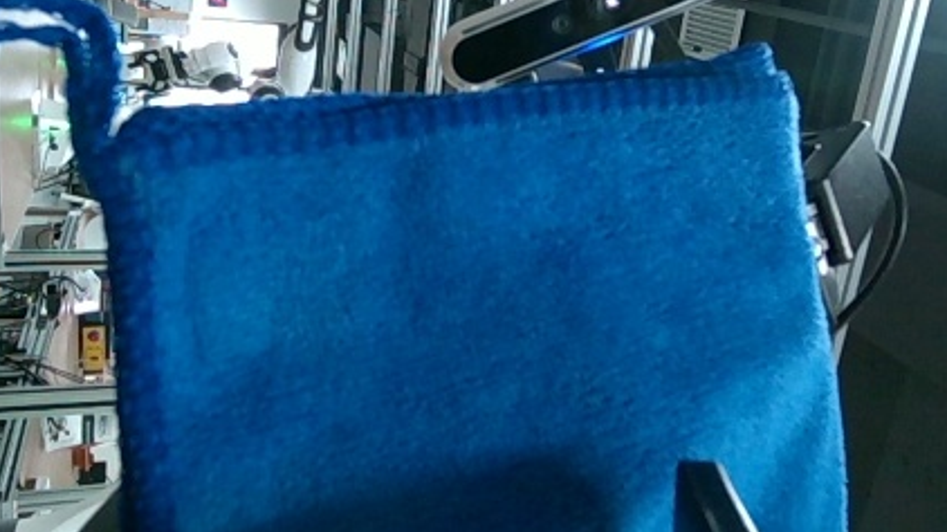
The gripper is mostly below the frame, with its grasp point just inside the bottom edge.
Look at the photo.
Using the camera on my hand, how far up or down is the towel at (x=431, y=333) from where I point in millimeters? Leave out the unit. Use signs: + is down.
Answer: -42
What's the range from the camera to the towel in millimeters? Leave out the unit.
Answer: 134
